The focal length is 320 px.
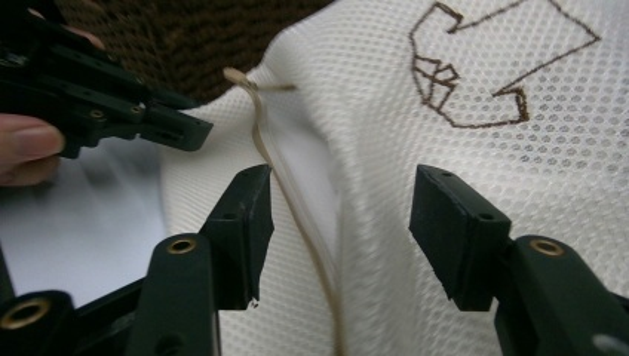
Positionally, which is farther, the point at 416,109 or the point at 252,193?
the point at 416,109

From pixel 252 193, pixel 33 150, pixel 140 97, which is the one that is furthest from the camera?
pixel 140 97

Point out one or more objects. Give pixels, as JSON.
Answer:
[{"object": "embroidered emblem", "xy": [481, 67]}]

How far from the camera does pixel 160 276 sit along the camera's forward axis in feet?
0.20

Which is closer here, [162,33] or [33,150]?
[33,150]

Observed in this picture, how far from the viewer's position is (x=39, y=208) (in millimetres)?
214

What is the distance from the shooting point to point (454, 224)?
0.08m

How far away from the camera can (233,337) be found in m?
0.15

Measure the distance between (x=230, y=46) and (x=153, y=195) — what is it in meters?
0.13

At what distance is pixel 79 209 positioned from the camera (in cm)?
21.1

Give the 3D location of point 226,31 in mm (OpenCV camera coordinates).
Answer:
(-69, -115, 253)

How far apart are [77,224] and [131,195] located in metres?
0.04

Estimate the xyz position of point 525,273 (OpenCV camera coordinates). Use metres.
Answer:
(0.042, 0.019, 0.064)

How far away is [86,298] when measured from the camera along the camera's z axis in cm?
17.1

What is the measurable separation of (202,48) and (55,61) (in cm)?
9.7

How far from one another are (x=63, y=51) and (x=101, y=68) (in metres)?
0.02

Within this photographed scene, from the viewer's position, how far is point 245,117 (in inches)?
9.14

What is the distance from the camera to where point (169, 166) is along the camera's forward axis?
229 millimetres
